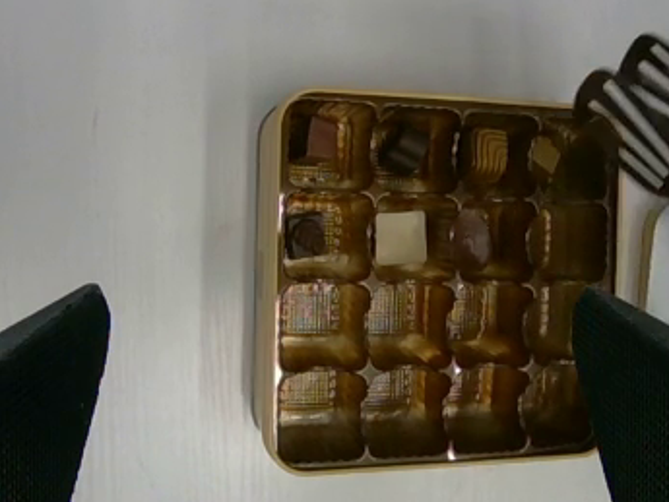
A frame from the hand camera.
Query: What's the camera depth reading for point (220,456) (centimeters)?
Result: 40.4
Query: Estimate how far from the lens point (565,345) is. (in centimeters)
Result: 40.7
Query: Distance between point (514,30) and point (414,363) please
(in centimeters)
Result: 19.6
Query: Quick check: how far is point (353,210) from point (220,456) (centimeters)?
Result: 14.6
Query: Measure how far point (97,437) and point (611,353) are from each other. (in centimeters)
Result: 31.8
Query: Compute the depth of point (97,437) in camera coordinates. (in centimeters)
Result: 39.0
